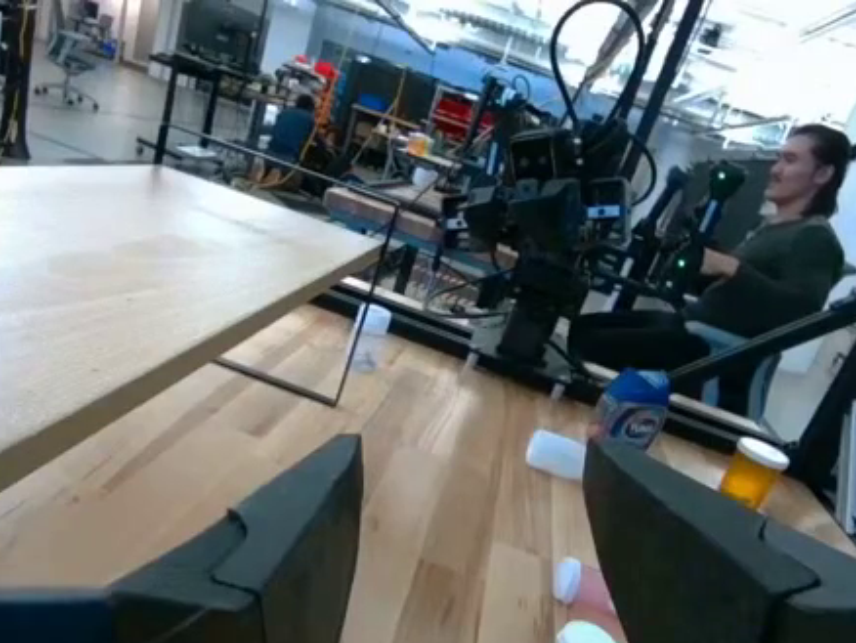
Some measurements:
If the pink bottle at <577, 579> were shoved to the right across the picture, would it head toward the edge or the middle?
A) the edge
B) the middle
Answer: A)
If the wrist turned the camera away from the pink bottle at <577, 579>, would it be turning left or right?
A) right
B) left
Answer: B)
